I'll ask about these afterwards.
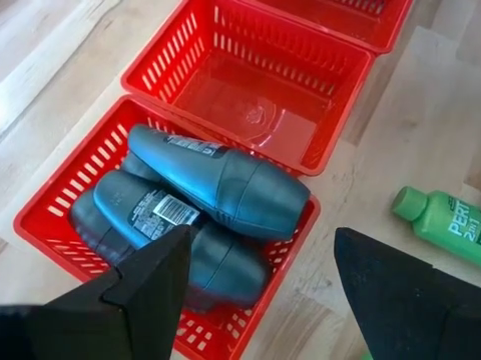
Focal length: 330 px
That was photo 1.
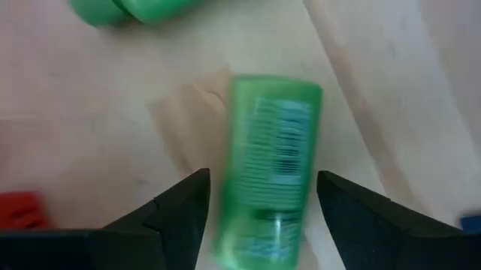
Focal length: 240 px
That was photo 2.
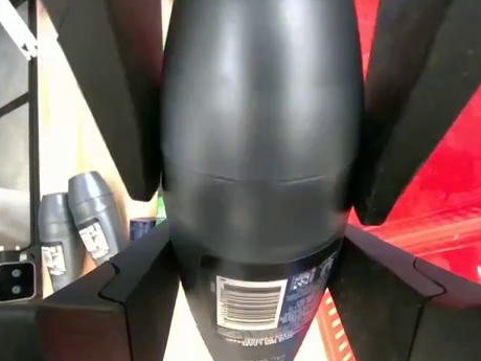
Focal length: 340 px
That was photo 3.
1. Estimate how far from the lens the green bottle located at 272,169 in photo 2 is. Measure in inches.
4 inches
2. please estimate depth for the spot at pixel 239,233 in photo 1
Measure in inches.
8 inches
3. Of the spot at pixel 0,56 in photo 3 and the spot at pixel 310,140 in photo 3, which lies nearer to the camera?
The spot at pixel 310,140 in photo 3
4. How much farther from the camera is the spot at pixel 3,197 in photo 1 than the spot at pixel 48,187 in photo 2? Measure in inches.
5 inches
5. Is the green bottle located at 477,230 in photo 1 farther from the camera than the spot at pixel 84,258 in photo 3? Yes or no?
No
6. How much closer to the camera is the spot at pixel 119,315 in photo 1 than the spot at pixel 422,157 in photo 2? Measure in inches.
3 inches
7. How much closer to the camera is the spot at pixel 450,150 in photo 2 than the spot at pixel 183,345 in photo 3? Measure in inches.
7 inches
